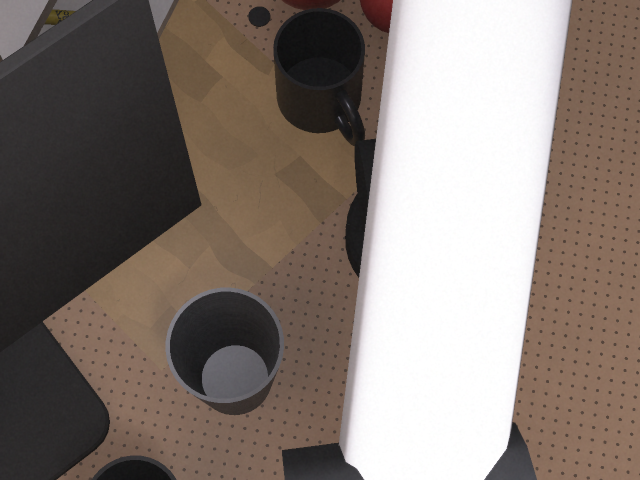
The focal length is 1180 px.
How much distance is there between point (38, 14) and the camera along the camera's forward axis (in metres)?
0.774

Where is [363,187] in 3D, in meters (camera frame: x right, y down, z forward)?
(0.031, -0.037, 0.839)

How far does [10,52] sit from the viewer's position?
765 mm

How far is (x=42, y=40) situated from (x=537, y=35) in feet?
0.906

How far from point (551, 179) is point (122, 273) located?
364mm

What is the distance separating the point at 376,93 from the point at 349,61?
0.122 ft

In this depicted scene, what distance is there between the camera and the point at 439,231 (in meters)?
0.405

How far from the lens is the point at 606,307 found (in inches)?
37.42

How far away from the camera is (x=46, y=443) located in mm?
903

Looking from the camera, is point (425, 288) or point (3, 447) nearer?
point (425, 288)

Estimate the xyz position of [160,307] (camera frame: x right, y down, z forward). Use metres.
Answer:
(-0.129, 0.054, 0.949)

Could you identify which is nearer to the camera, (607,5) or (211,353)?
(211,353)

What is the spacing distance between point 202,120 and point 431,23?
617mm

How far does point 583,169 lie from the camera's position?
38.96 inches

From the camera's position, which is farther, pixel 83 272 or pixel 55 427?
pixel 55 427

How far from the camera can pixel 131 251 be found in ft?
2.844

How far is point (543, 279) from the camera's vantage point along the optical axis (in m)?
0.958

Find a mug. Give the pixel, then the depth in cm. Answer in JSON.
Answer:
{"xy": [320, 62], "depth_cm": 101.6}
